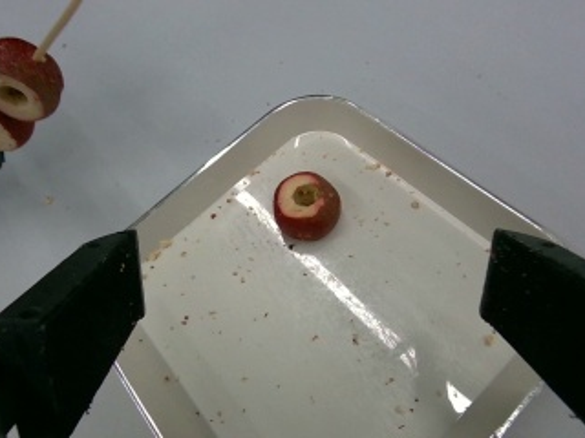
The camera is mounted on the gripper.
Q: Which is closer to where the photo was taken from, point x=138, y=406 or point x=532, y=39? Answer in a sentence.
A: It's point x=138, y=406.
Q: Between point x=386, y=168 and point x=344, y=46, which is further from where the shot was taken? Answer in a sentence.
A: Point x=344, y=46 sits farther back.
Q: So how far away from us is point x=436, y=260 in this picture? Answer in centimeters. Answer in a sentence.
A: It's 16.4 centimetres away.
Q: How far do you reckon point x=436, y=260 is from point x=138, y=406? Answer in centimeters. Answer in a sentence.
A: The distance is about 12.8 centimetres.
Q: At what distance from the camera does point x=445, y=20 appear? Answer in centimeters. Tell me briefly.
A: 22.8 centimetres from the camera.
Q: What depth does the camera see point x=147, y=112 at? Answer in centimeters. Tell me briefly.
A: Around 23.3 centimetres.
